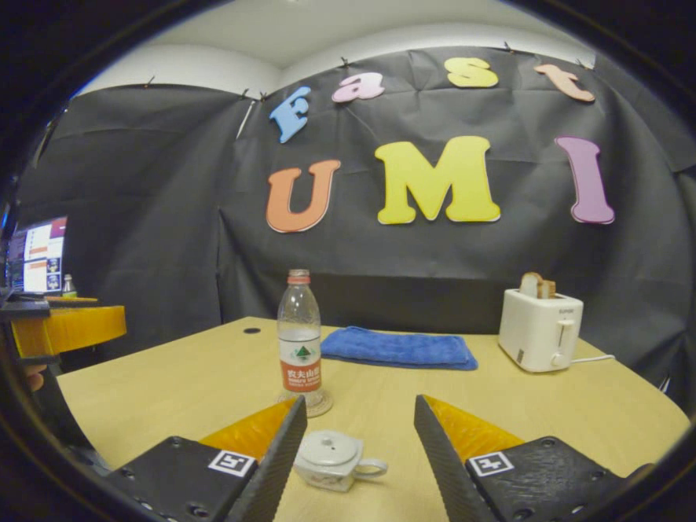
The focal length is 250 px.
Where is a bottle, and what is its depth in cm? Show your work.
Pixel: (300, 309)
Opposite edges: (278, 346), (320, 340)
Size in the image = √((320 − 278)² + (346 − 340)²) = 42 px
Actual size ≈ 6.0 cm
Depth = focal length × actual size ÷ size in the image = 250 × 6.0 ÷ 42 = 35.7 cm
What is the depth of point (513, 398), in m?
0.333
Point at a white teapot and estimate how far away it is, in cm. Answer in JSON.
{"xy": [327, 458], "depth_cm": 16.0}
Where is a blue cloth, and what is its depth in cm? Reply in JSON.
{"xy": [352, 344], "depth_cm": 59.4}
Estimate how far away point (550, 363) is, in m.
0.378
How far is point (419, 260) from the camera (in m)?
0.713
